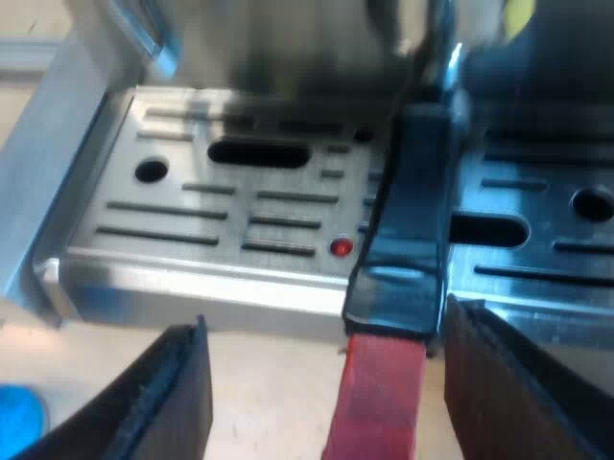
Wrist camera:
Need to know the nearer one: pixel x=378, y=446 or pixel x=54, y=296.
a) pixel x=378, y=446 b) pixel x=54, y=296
a
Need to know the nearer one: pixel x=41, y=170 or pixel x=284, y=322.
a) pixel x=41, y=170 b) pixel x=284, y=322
b
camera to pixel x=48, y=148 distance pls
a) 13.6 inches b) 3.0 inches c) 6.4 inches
a
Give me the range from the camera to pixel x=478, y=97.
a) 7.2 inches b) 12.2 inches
b
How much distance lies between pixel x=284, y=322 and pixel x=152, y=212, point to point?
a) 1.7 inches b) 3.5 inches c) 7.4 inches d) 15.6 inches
b
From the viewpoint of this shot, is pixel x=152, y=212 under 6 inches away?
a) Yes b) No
b
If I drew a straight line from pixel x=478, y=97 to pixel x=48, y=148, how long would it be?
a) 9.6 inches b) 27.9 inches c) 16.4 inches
a
